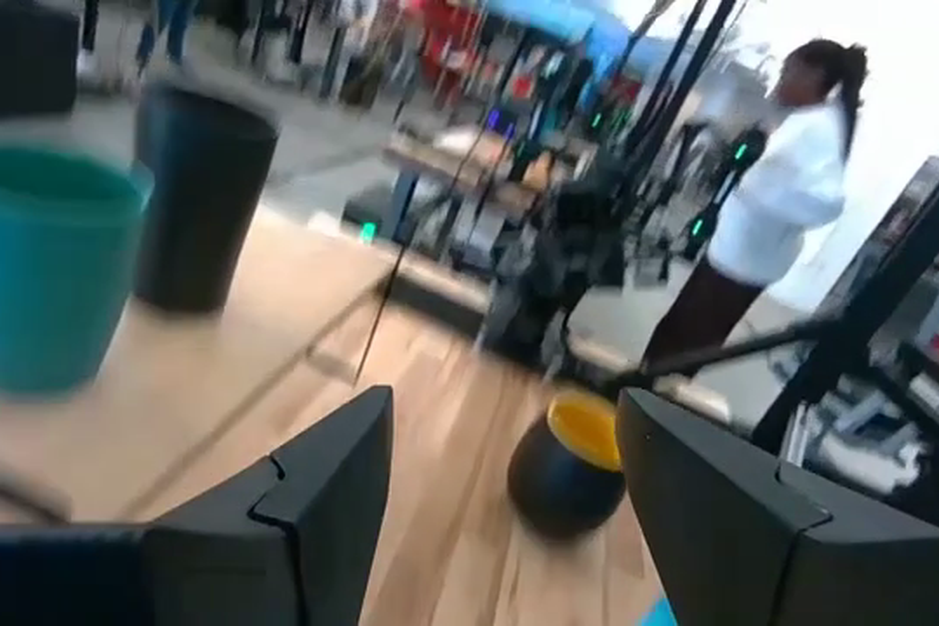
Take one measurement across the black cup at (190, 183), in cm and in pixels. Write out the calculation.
Real size ≈ 13.1 cm
Edge pixels: (155, 306), (215, 97)
Size in pixels = sqrt((215 - 155)^2 + (306 - 97)^2) = 217 px
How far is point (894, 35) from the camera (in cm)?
350.0
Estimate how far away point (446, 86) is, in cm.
487.8
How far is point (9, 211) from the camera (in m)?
0.198
